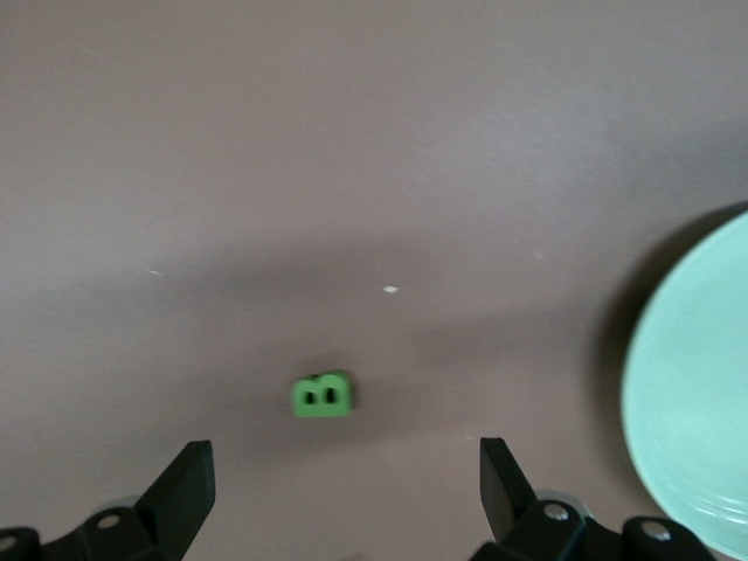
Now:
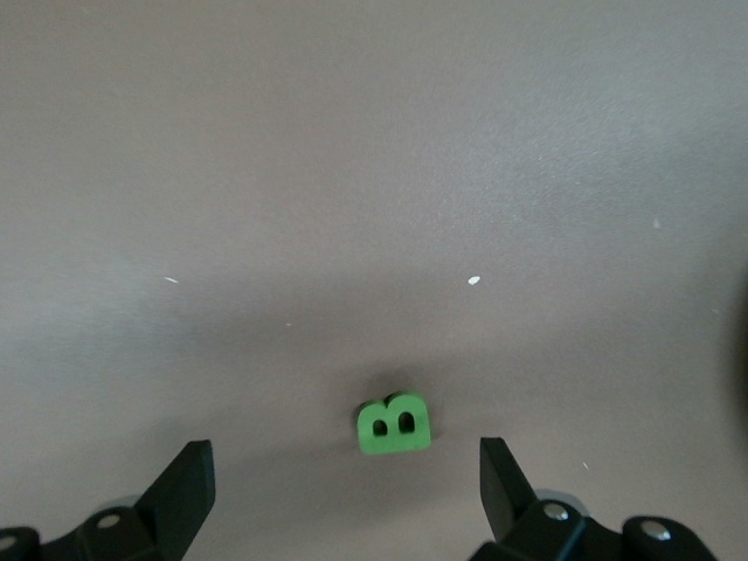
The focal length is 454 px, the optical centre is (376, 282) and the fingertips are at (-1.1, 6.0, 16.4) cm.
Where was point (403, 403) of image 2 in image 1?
[329, 381]
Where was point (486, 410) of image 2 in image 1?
[394, 389]
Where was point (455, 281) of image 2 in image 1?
[375, 289]
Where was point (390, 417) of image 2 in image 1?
[317, 390]
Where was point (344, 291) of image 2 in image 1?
[288, 291]
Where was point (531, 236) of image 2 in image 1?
[438, 259]
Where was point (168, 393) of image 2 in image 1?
[148, 361]
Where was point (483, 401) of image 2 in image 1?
[391, 382]
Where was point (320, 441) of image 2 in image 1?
[263, 403]
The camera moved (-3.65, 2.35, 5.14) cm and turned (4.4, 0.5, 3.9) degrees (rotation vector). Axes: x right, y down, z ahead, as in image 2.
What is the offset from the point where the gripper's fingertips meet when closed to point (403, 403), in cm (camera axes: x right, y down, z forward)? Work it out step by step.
In image 1: (329, 381)
Lens distortion: small
Without the rotation = (329, 381) rotated by (-4.4, -0.5, -3.9) degrees = (332, 421)
Parallax in x = 332 - 403 = -71 px
Pixels from centre = 332 - 376 = -44 px
Depth = (focal length * move right - pixels from centre * move ahead) / parallax = (454 * (-3.65) - (-44) * 5.14) / (-71) = (-1657.1 - (-226.16)) / (-71) = -1430.94 / (-71) = 20.2 cm
Right of the camera = (x - centre x) * depth / focal length = (403 - 376) * 20.2 / 454 = 1.2 cm
Down from the camera = (y - centre y) * depth / focal length = (403 - 282) * 20.2 / 454 = 5.4 cm
From the fingertips = (right, down, depth) - fingertips = (1.2, 5.4, 20.2) - (-1.1, 6.0, 16.4) = (2.3, -0.6, 3.8) cm
Between the fingers? no
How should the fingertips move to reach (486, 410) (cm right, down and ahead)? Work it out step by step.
In image 1: (394, 389)
Lens distortion: small
Without the rotation = (394, 389) rotated by (-4.4, -0.5, -3.9) degrees = (399, 425)
Parallax in x = 399 - 486 = -87 px
Pixels from centre = 399 - 376 = 23 px
Depth = (focal length * move right - pixels from centre * move ahead) / parallax = (454 * (-3.65) - 23 * 5.14) / (-87) = (-1657.1 - 118.22) / (-87) = -1775.32 / (-87) = 20.4 cm
Right of the camera = (x - centre x) * depth / focal length = (486 - 376) * 20.4 / 454 = 4.9 cm
Down from the camera = (y - centre y) * depth / focal length = (410 - 282) * 20.4 / 454 = 5.8 cm
From the fingertips = (right, down, depth) - fingertips = (4.9, 5.8, 20.4) - (-1.1, 6.0, 16.4) = (6.0, -0.2, 4.0) cm
Between the fingers? no
